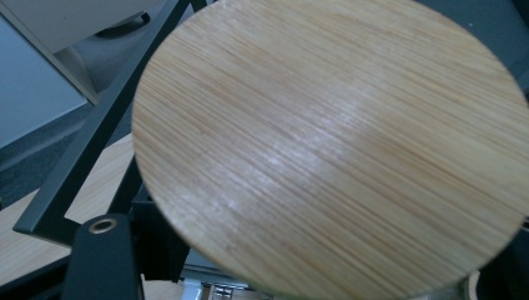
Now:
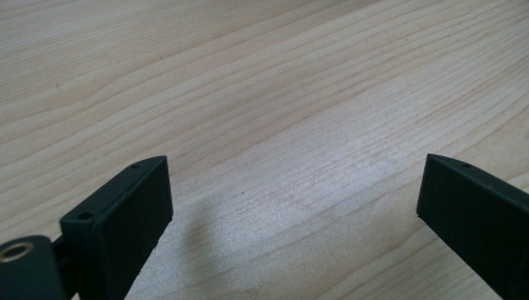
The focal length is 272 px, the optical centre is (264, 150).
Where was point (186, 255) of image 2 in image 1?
out of view
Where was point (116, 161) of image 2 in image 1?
out of view
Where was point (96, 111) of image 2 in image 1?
out of view
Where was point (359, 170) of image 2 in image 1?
out of view
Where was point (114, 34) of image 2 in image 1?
out of view
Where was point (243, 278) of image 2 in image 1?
out of view
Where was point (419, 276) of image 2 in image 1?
out of view
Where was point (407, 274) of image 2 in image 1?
out of view
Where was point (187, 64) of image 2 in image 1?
out of view
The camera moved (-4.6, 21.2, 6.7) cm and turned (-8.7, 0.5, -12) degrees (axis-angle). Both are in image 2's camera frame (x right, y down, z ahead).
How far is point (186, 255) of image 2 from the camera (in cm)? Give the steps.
In image 1: out of view, so can't triangulate
Estimated depth ≈ 9.6 cm
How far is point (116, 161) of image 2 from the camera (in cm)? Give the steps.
In image 1: out of view, so can't triangulate
Estimated depth ≈ 11.4 cm
